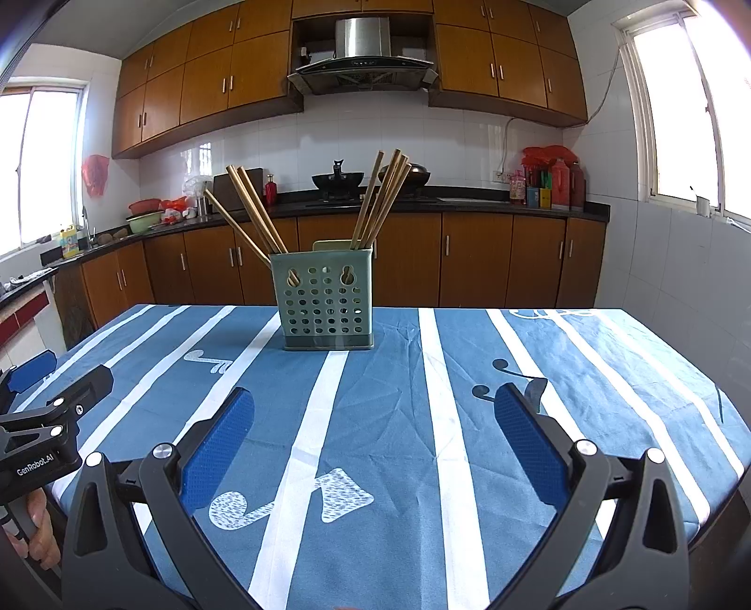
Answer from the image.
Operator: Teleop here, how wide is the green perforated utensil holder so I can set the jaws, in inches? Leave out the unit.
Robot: 4.9
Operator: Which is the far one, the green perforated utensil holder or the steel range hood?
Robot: steel range hood
